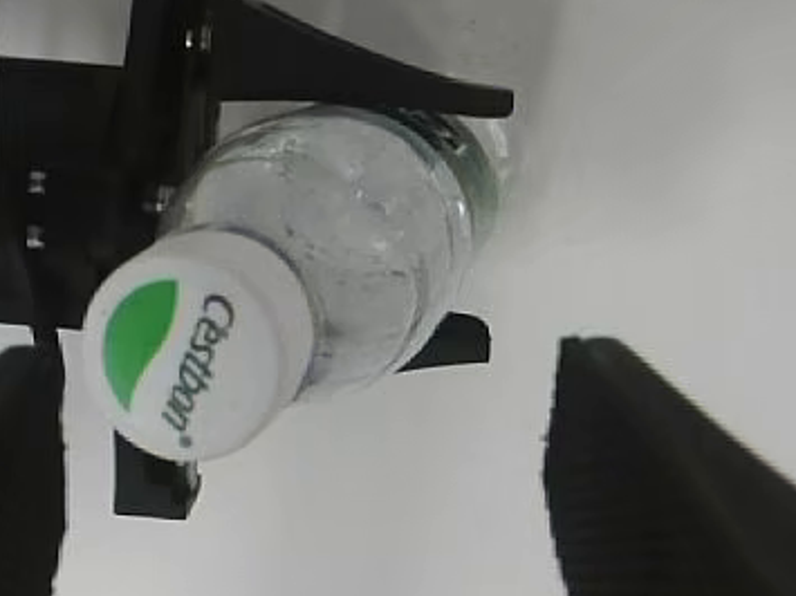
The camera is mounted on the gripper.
Operator: In this picture, the cap at (184, 359) is left of the gripper or right?
Robot: It's left for the cap at (184, 359).
Operator: In the direction the gripper is pointing, how far off is the cap at (184, 359)?
Robot: It's 2.2 cm.
